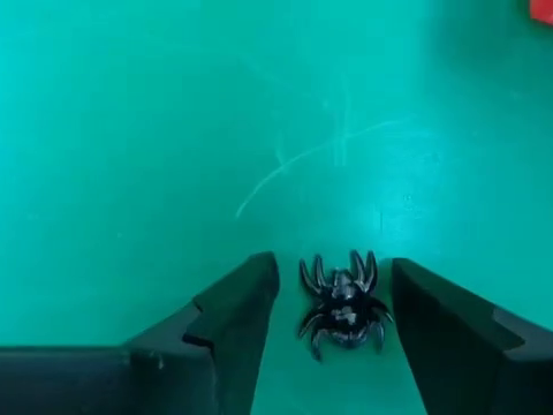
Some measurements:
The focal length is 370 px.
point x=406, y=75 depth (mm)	106
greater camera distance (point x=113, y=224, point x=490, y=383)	point x=113, y=224
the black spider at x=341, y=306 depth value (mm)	99
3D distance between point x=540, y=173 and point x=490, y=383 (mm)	73
